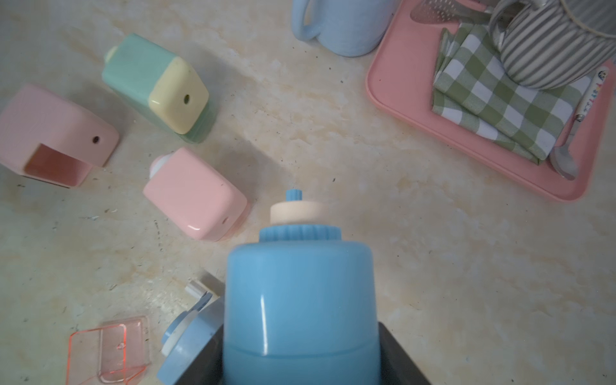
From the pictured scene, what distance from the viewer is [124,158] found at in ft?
0.835

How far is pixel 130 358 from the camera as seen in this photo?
22.7cm

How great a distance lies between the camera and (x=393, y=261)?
0.255 metres

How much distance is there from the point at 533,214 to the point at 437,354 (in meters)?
0.203

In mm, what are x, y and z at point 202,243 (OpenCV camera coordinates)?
(-116, 42, 246)

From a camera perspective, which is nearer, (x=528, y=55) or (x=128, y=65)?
(x=128, y=65)

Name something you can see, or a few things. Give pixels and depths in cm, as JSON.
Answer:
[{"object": "pink pencil sharpener", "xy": [56, 133], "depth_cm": 19.9}, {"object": "bright blue pencil sharpener", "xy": [299, 299], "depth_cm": 6.6}]

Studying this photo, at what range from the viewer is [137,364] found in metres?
0.226

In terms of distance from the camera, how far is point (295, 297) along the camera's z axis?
0.218 ft

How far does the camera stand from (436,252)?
0.850 feet

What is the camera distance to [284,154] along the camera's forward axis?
0.872ft

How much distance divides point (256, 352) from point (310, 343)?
0.017 m

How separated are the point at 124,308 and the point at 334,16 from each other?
1.236ft

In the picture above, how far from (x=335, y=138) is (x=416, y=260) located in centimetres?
16.9

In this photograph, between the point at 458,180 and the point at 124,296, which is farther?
the point at 458,180

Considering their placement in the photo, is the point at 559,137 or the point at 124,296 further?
the point at 559,137

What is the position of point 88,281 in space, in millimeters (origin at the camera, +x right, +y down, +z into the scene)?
(-235, 78, 235)

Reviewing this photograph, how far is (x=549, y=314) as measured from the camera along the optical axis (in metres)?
0.255
